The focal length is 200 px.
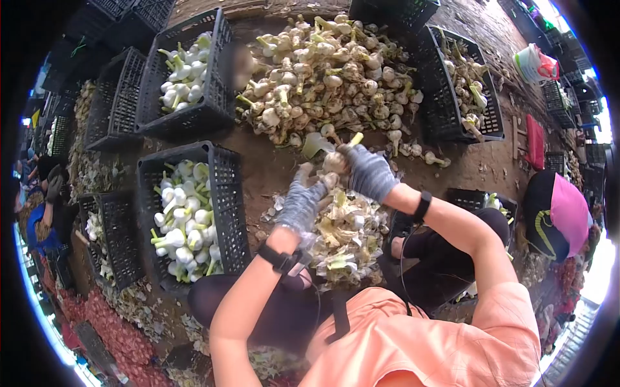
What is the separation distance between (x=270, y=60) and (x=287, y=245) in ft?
2.31

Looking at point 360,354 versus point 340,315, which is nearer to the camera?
point 360,354

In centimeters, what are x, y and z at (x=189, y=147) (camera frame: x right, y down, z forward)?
(-33.9, -13.2, 43.7)

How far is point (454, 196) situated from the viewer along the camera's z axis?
676 mm

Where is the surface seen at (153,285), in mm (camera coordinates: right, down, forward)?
(-899, 486, 726)

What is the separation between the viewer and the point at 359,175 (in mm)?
360

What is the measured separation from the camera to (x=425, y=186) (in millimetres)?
709

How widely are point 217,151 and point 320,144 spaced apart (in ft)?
1.04

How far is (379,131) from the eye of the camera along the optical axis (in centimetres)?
69.8

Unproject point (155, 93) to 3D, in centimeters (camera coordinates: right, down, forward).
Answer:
(-59.6, -38.2, 47.0)

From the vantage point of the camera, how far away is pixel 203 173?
21.24 inches

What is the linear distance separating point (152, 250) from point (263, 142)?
549 mm

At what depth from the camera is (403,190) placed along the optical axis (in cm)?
33.4

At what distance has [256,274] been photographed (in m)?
0.28

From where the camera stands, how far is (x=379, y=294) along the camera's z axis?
40.5 centimetres

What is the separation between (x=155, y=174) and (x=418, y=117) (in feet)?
3.33

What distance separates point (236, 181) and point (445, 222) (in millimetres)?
624

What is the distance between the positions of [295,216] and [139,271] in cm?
103.6

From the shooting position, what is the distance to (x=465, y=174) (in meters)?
0.75
